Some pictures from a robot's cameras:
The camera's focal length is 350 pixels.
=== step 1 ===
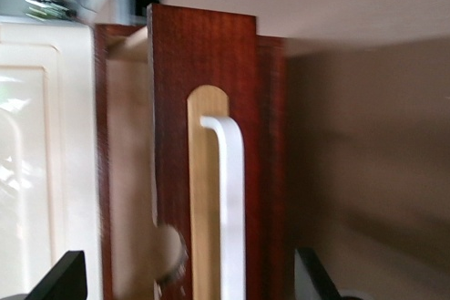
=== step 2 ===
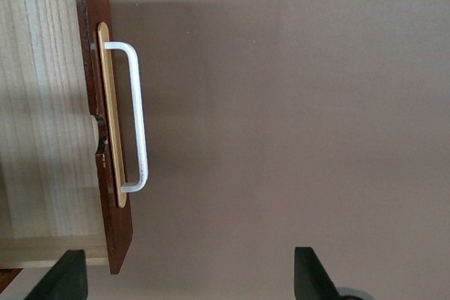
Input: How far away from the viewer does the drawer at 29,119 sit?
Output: 40.9 centimeters
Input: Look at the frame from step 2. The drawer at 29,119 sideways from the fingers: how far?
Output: left 20.1 centimeters
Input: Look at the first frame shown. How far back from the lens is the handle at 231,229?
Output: 21.0 centimeters
